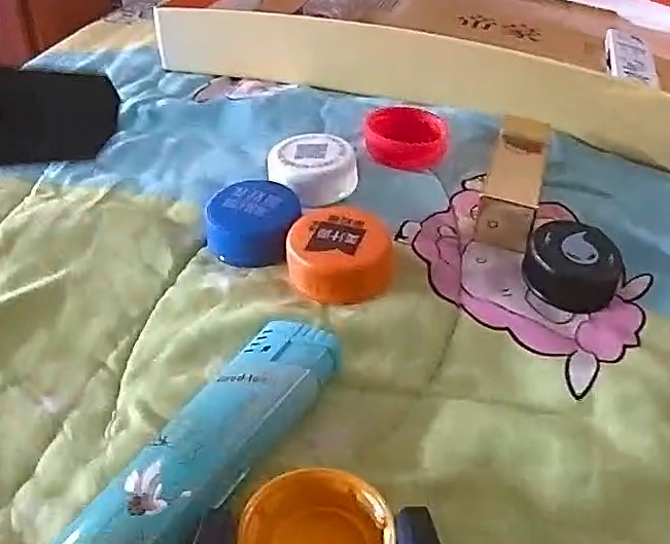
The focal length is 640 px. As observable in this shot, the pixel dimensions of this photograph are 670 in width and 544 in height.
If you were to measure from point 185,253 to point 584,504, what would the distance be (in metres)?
0.134

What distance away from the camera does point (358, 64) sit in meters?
0.261

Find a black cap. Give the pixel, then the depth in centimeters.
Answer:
(574, 261), 17.2 centimeters

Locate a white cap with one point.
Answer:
[314, 162]

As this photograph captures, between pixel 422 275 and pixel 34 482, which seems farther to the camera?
pixel 422 275

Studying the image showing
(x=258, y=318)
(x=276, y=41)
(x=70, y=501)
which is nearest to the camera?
(x=70, y=501)

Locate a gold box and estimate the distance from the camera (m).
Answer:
(510,184), 0.191 m

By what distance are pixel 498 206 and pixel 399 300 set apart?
4.4 cm

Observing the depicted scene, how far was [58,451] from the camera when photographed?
138 mm

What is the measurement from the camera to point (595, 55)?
1.035ft

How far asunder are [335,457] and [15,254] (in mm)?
129

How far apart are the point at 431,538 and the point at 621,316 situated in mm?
101

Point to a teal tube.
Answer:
(191, 458)

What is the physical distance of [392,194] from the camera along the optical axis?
213 millimetres

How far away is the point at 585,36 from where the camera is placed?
334 millimetres

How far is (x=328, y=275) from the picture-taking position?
16.8cm

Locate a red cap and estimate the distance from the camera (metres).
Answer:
(407,134), 0.239 metres

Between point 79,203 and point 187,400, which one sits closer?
point 187,400

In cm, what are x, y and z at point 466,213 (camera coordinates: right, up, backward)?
(4.4, 2.0, -20.8)

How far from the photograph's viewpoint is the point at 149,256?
0.624 feet

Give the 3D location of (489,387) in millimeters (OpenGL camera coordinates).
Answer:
(38, -28, -152)

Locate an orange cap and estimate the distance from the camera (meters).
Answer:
(338,253), 0.171 meters

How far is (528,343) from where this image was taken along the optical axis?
163 mm
